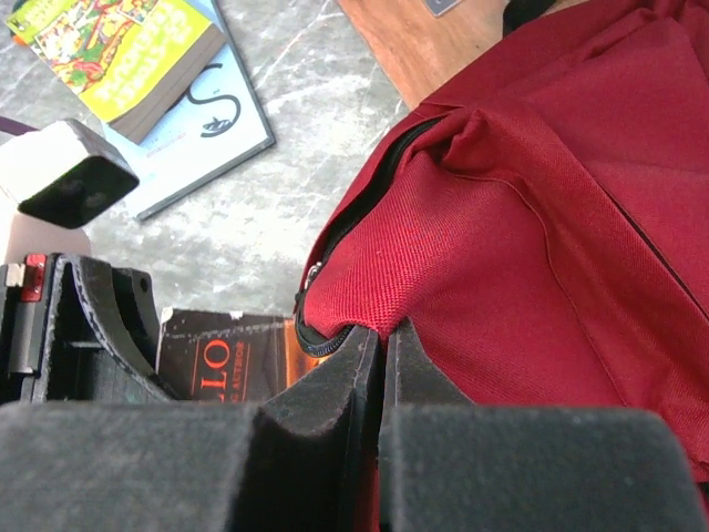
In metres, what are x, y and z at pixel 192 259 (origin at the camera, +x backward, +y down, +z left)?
(-0.441, -0.006, 0.142)

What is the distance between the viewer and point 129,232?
46.8 centimetres

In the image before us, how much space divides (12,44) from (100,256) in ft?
0.95

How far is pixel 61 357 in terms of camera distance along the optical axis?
212 millimetres

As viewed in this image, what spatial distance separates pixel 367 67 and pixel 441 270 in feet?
1.06

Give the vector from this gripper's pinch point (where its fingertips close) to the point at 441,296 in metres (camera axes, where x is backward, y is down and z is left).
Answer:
(-0.007, -0.008, -0.018)

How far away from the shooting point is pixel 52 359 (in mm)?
209

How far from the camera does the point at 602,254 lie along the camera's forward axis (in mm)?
215

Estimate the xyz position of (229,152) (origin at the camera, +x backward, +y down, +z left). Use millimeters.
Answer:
(-433, -99, 108)

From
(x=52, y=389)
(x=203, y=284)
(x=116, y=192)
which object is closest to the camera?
(x=52, y=389)

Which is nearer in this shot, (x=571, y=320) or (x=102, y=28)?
(x=571, y=320)

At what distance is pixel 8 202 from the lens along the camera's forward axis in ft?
0.70

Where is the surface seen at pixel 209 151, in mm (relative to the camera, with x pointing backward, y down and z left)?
(-440, -102, 126)

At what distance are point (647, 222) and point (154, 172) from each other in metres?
0.40

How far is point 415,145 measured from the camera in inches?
8.76

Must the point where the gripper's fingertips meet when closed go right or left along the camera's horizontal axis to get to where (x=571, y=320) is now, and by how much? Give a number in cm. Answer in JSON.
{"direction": "right", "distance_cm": 9.5}

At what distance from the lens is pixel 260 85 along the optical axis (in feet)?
1.49

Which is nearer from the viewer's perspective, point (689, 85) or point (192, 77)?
point (689, 85)

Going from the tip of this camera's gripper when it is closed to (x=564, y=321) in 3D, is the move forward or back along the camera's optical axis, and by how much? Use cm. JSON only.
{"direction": "forward", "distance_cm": 7.0}

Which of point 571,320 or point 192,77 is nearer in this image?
point 571,320

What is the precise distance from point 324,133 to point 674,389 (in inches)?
12.79

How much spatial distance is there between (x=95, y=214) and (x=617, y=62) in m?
0.29

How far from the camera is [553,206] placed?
0.22 meters

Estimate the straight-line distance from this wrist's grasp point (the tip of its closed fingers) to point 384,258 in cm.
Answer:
2.0

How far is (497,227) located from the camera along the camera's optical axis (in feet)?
0.62

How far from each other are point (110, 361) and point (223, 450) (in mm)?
214

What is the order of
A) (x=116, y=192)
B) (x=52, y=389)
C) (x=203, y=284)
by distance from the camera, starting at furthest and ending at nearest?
1. (x=203, y=284)
2. (x=116, y=192)
3. (x=52, y=389)
